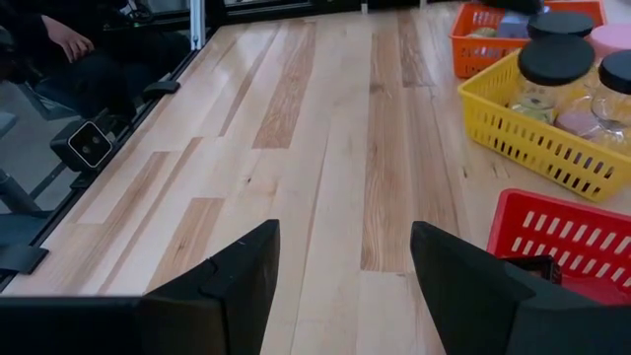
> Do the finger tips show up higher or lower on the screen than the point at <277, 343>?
The finger tips are higher in the image.
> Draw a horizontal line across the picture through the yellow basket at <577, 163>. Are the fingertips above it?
No.
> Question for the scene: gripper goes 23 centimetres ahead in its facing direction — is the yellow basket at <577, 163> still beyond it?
No.
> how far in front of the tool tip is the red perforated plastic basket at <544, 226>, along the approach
The red perforated plastic basket at <544, 226> is 9.1 centimetres ahead.
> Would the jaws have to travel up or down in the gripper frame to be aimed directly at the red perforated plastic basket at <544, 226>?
In the gripper's frame, pointing straight at the red perforated plastic basket at <544, 226> requires the gripper to move down.
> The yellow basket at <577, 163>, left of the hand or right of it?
From what I can see, right.
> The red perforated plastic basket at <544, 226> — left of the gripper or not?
No.
